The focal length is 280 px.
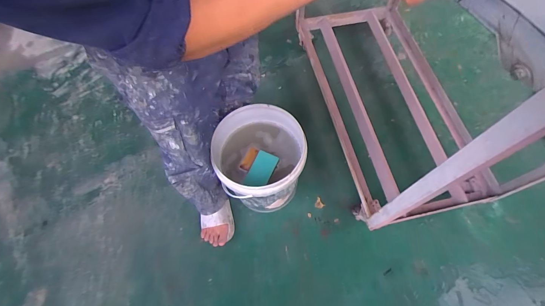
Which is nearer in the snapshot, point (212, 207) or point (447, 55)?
point (212, 207)

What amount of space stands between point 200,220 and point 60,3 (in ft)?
3.015

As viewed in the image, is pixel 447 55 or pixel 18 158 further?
pixel 447 55

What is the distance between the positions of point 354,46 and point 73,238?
143.6 centimetres

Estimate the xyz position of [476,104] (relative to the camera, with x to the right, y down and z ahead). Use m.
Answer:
(0.922, -0.221, 1.230)

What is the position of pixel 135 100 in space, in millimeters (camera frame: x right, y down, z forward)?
(-259, -101, 550)

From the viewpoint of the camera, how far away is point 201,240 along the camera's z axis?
1.029 m

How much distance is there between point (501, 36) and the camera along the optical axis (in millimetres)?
240

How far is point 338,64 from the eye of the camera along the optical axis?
1247 millimetres

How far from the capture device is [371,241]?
1036 mm

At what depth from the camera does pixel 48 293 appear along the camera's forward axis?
913 millimetres

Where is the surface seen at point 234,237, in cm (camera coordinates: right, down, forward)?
(-13.9, 31.0, 105.2)

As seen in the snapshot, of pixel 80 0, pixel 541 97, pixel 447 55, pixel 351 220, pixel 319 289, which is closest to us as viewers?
pixel 80 0

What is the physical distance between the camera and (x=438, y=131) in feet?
3.825

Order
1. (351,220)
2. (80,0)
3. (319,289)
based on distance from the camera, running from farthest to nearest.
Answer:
(351,220)
(319,289)
(80,0)

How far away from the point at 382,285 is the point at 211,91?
33.71 inches

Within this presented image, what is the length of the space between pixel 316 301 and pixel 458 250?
55.5cm

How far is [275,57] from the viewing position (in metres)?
1.407

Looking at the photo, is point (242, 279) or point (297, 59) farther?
point (297, 59)

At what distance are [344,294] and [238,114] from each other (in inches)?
27.87

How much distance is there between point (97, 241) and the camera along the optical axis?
103.7cm

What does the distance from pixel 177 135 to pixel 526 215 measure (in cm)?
125.0

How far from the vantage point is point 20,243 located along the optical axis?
99.1 centimetres
